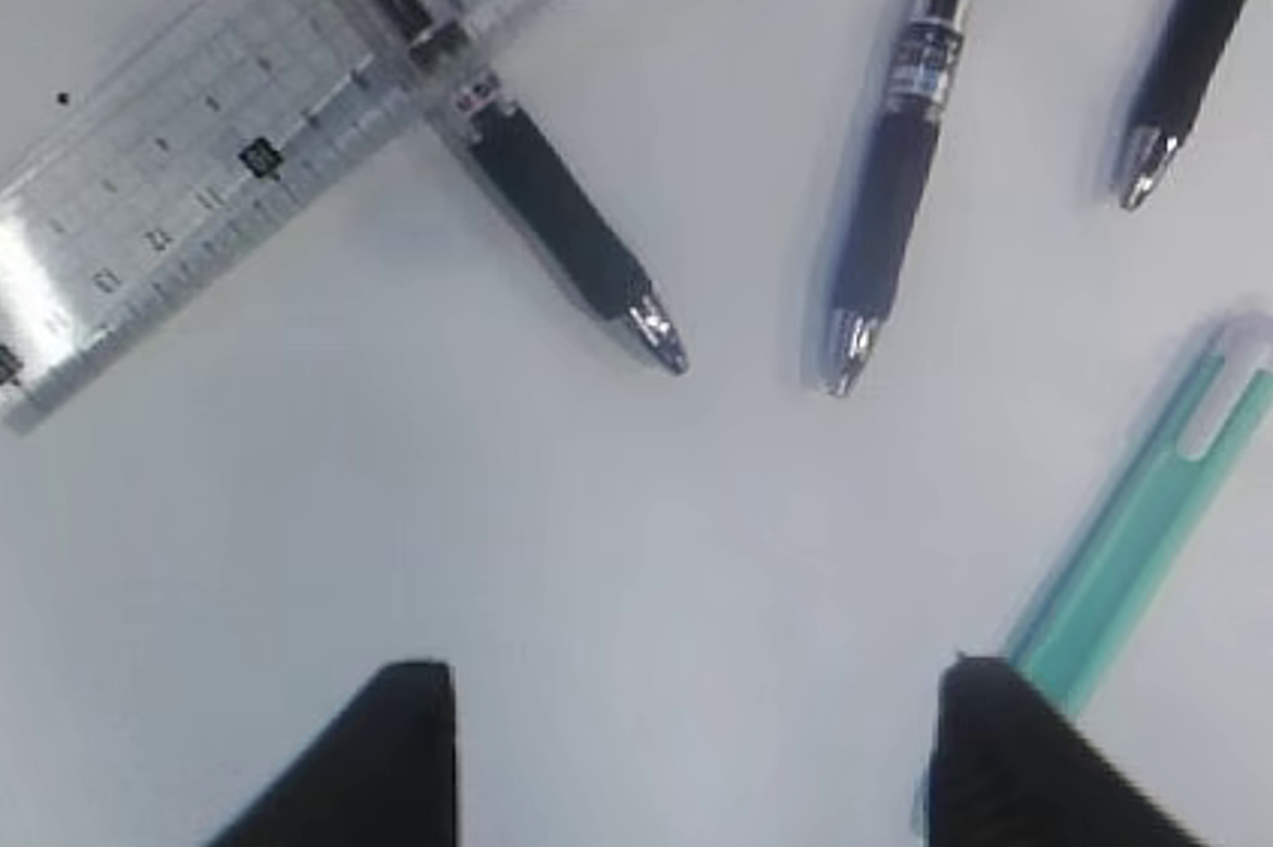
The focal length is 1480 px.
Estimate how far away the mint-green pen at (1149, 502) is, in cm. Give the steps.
True size ≈ 1.8 cm
Endpoints: (1115, 480), (1193, 531)
Apparent size = √((1193 − 1115)² + (531 − 480)²) = 93 px
Depth = focal length × true size ÷ apparent size = 1480 × 1.8 ÷ 93 = 28.6 cm
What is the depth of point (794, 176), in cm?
27.7
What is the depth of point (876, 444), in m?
0.28
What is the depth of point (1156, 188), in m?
0.31
